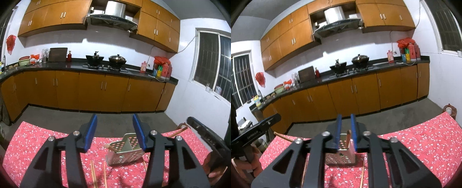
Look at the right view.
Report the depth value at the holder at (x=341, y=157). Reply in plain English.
Along the camera's viewing axis, the holder at (x=341, y=157) is 0.24 metres out.

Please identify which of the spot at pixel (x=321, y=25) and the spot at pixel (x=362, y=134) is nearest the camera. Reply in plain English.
Out of the spot at pixel (x=321, y=25) and the spot at pixel (x=362, y=134), closest to the camera is the spot at pixel (x=362, y=134).

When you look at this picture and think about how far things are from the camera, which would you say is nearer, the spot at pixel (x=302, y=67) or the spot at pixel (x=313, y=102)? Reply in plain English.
The nearer to the camera, of the spot at pixel (x=302, y=67) and the spot at pixel (x=313, y=102), is the spot at pixel (x=313, y=102).

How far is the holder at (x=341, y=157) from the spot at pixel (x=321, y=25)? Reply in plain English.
Taking depth into account, the holder at (x=341, y=157) and the spot at pixel (x=321, y=25) are 2.16 metres apart.

